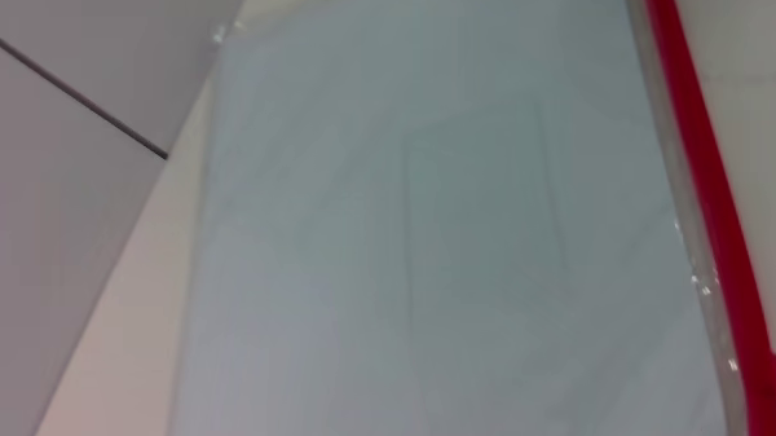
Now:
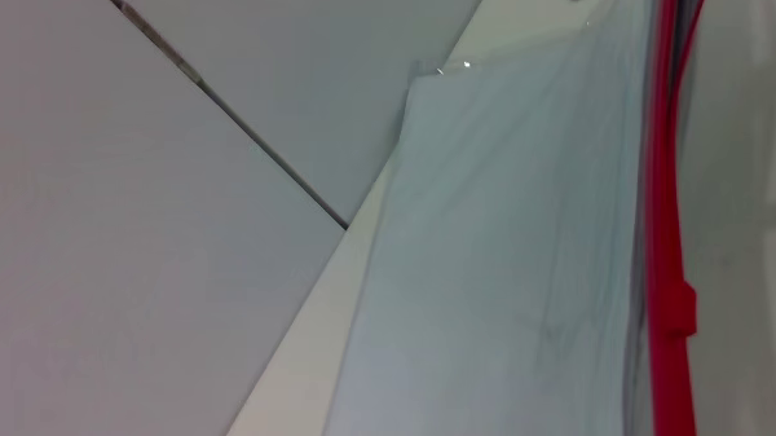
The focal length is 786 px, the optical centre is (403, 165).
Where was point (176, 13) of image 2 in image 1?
out of view
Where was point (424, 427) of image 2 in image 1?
[254, 337]
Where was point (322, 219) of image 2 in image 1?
[138, 151]
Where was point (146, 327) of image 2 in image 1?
out of view
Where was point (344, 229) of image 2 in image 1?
[164, 159]
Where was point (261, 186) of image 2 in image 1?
[64, 126]
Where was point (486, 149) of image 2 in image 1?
[296, 64]
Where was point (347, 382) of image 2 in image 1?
[179, 307]
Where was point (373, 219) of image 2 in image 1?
[192, 145]
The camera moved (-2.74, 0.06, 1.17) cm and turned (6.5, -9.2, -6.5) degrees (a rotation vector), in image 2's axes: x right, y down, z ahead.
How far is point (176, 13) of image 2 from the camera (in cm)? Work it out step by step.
Same point in image 1: out of view, so can't triangulate
Depth ~ 33.3 cm
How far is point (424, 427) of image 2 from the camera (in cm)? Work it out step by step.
Same point in image 1: (254, 337)
Lens distortion: small
With the camera's turn undone = (254, 337) rotated by (-6.5, 9.2, 6.5) degrees = (356, 418)
Shift in x = 356 - 424 = -68 px
Pixels from centre = 356 - 403 = -47 px
Depth = (focal length * move right - pixels from centre * move ahead) / shift = (786 * (-2.74) - (-47) * 1.17) / (-68) = (-2153.64 - (-54.99)) / (-68) = -2098.65 / (-68) = 30.9 cm
